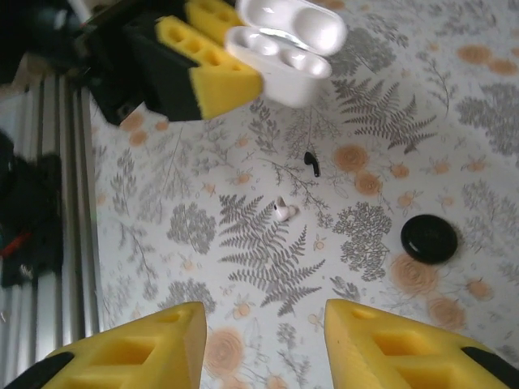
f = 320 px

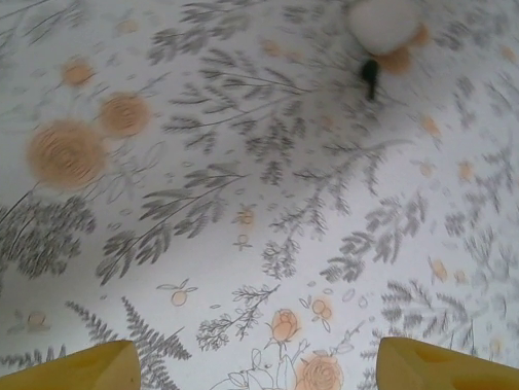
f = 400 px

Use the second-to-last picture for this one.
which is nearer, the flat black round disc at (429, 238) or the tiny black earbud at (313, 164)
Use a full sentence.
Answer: In the comparison between the flat black round disc at (429, 238) and the tiny black earbud at (313, 164), the closer to the camera is the flat black round disc.
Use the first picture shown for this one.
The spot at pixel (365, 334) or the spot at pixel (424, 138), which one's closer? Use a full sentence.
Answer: The nearer to the camera, of the spot at pixel (424, 138) and the spot at pixel (365, 334), is the spot at pixel (365, 334).
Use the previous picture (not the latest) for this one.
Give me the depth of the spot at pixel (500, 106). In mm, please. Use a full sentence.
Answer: From the lens, the spot at pixel (500, 106) is about 375 mm away.
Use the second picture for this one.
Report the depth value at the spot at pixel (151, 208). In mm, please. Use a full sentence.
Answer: The spot at pixel (151, 208) lies at roughly 235 mm from the camera.
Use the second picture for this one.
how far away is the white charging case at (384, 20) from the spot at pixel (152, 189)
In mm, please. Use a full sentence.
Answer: From the spot at pixel (152, 189) to the white charging case at (384, 20) it is 222 mm.
